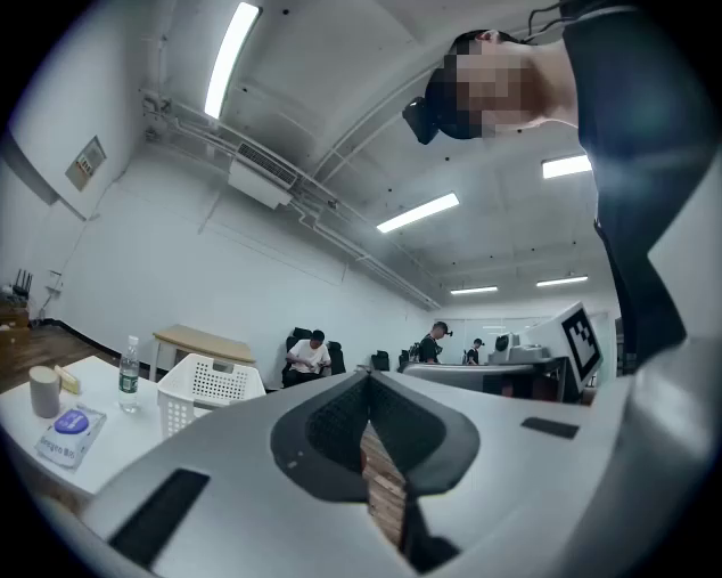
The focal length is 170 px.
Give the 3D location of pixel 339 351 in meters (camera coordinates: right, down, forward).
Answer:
(-0.409, 1.217, 3.211)

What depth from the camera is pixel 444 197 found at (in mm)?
1674

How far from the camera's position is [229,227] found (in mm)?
2175

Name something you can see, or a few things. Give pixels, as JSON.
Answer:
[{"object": "basket", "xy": [205, 385]}]

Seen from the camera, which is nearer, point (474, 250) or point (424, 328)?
point (474, 250)

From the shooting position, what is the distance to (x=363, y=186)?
2.681 m

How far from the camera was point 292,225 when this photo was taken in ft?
9.497

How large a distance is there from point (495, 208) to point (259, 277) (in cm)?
411.7

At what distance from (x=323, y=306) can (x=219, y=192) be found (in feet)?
8.731

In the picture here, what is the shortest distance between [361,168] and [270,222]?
1745 mm

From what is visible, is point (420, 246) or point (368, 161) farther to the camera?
point (420, 246)

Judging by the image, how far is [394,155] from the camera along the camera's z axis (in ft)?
6.697

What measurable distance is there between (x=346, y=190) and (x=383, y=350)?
3630mm

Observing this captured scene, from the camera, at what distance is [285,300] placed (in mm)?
2713

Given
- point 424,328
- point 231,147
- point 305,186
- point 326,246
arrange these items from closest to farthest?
point 231,147 → point 305,186 → point 326,246 → point 424,328

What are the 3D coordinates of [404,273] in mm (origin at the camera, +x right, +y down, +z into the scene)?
(1182, -431, 4530)

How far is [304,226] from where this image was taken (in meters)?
3.056

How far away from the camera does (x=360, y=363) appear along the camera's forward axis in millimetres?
3589
